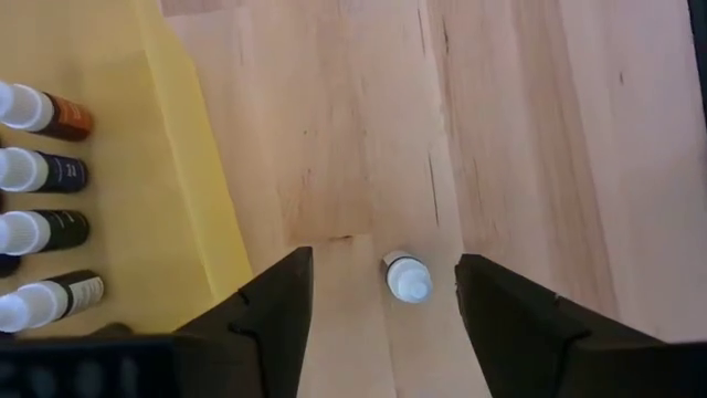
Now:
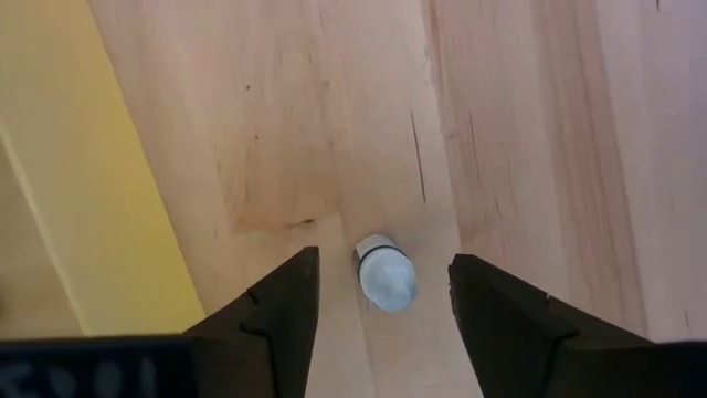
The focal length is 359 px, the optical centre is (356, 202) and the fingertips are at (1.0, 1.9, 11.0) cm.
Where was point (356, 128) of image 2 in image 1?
[385, 165]
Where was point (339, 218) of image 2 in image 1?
[370, 234]
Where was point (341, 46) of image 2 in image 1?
[377, 104]
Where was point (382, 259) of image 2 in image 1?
[406, 265]
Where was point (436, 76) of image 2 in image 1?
[448, 127]
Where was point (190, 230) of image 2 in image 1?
[255, 242]
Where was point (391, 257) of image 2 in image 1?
[411, 265]
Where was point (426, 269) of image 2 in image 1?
[439, 278]
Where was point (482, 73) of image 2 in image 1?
[484, 125]
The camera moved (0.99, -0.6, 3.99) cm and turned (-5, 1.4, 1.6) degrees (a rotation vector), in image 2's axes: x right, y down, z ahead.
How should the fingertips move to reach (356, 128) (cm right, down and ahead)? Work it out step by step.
In image 1: (385, 165)
Lens distortion: small
Corrected for the turn = (385, 165) rotated by (5, -1.4, -1.6) degrees = (375, 132)
Parallax in x = 375 − 356 = 19 px
Pixels from centre = 375 − 356 = 19 px
Depth = (focal length × move right − pixels from centre × move ahead) / parallax = (359 × 0.99 − 19 × 3.99) / 19 = (355.41 − 75.81) / 19 = 279.6 / 19 = 14.7 cm
Right of the camera = (x − centre x) × depth / focal length = (356 − 356) × 14.7 / 359 = 0.0 cm
Down from the camera = (y − centre y) × depth / focal length = (128 − 202) × 14.7 / 359 = -3.0 cm
From the fingertips = (right, down, depth) − fingertips = (0.0, -3.0, 14.7) − (1.0, 1.9, 11.0) = (-1.0, -4.9, 3.7) cm
Would closing now pinch that exact spot? no
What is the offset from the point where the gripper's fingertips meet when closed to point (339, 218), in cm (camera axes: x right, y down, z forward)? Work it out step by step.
In image 1: (370, 234)
Lens distortion: small
Corrected for the turn = (370, 234) rotated by (5, -1.4, -1.6) degrees = (362, 202)
Parallax in x = 362 − 339 = 23 px
Pixels from centre = 362 − 356 = 6 px
Depth = (focal length × move right − pixels from centre × move ahead) / parallax = (359 × 0.99 − 6 × 3.99) / 23 = (355.41 − 23.94) / 23 = 331.47 / 23 = 14.4 cm
Right of the camera = (x − centre x) × depth / focal length = (339 − 356) × 14.4 / 359 = -0.7 cm
Down from the camera = (y − centre y) × depth / focal length = (218 − 202) × 14.4 / 359 = 0.6 cm
From the fingertips = (right, down, depth) − fingertips = (-0.7, 0.6, 14.4) − (1.0, 1.9, 11.0) = (-1.7, -1.3, 3.4) cm
Would closing now pinch that exact spot? no
